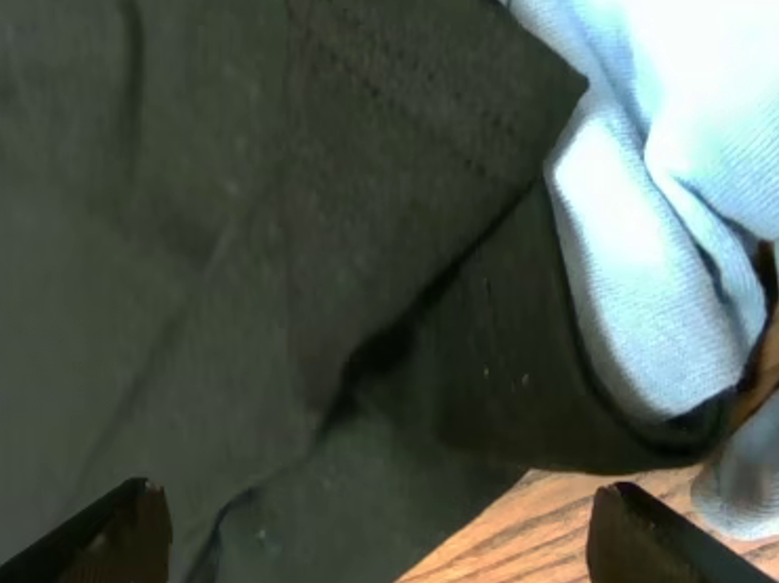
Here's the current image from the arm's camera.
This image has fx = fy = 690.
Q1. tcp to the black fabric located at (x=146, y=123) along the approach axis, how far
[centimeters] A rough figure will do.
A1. Estimated 11 cm.

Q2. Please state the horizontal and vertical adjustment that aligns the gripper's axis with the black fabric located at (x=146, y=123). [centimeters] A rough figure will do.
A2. The sideways and vertical offset from the gripper's axis to the black fabric located at (x=146, y=123) is 6 cm left and 3 cm up.

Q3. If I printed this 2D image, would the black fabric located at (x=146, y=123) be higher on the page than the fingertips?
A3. Yes.

